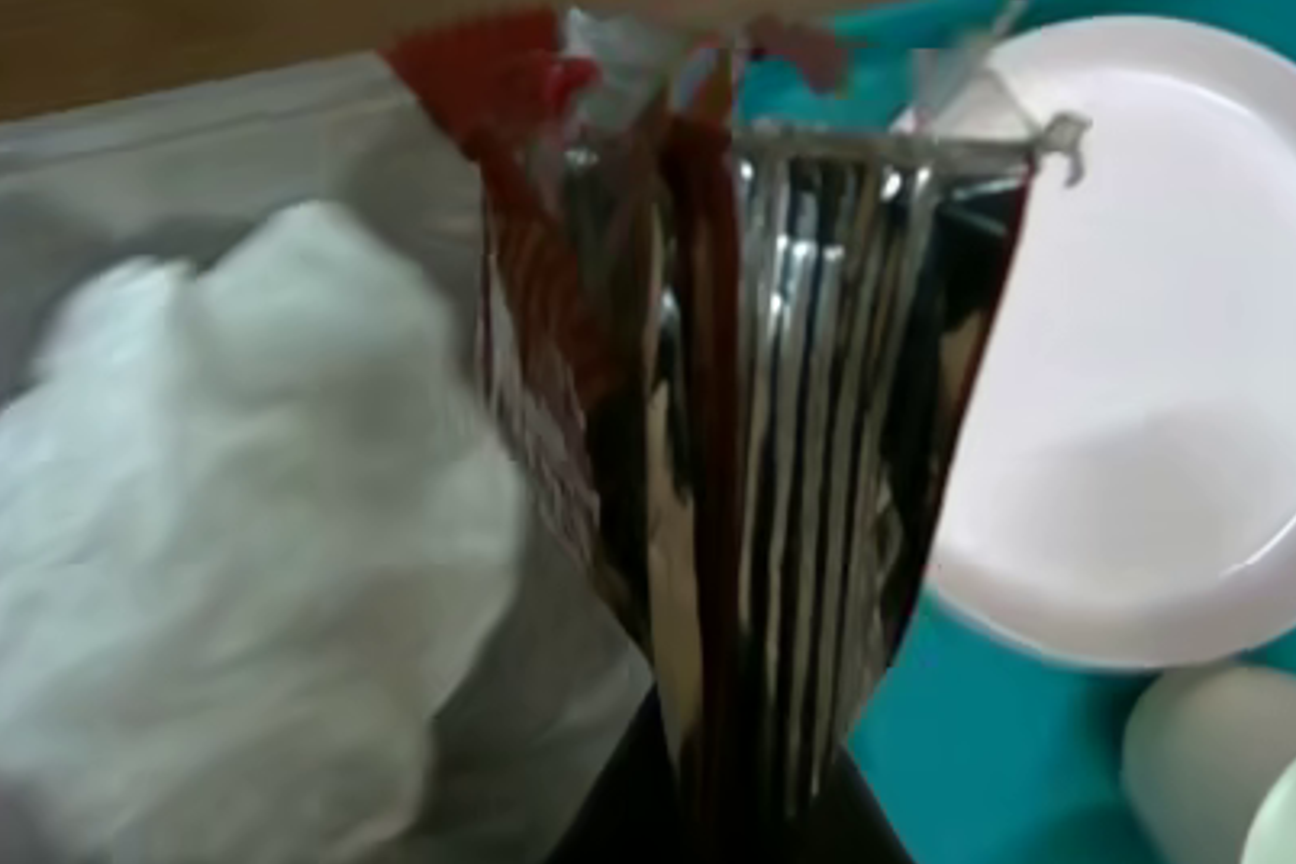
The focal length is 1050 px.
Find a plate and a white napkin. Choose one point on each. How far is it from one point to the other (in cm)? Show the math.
Plate: pixel (1200, 430), depth ≈ 31.1 cm
White napkin: pixel (220, 523), depth ≈ 26.8 cm
Gap across the image ≈ 27.2 cm
Depth gap = 31.1 - 26.8 = 4.3 cm
Straight-line distance = √(gap across the image² + depth gap²) = √(27.2² + 4.3²) = 27.5 cm
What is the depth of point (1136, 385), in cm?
31.1
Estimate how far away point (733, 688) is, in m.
0.068
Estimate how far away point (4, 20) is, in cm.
29.5
